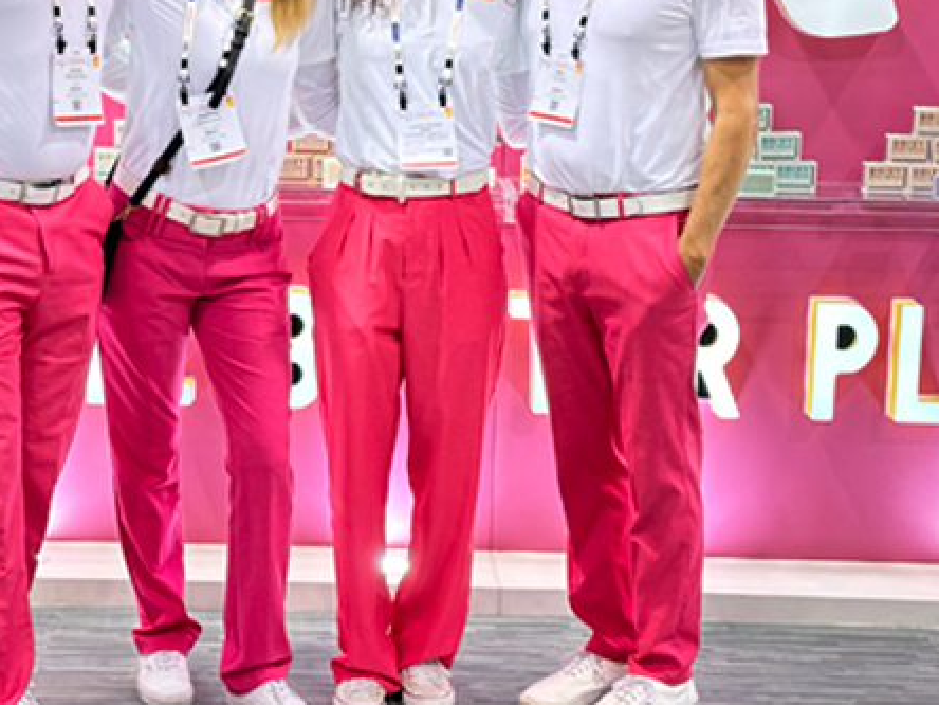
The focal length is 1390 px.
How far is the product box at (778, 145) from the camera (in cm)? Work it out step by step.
Endpoints: (756, 145), (801, 145)
True size ≈ 11.5 cm
Size in the image = 801 - 756 = 45 px
Distance from the camera = focal length · true size / size in the image = 1390 · 11.5 / 45 = 355.2 cm
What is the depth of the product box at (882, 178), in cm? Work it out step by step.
Endpoints: (861, 178), (908, 178)
True size ≈ 11.9 cm
Size in the image = 908 - 861 = 47 px
Distance from the camera = focal length · true size / size in the image = 1390 · 11.9 / 47 = 351.9 cm
